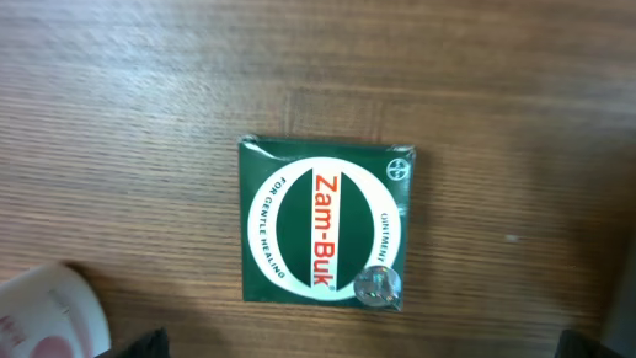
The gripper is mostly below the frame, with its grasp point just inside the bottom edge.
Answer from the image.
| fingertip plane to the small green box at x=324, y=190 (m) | 0.062 |
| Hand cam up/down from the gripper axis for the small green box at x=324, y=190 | up |
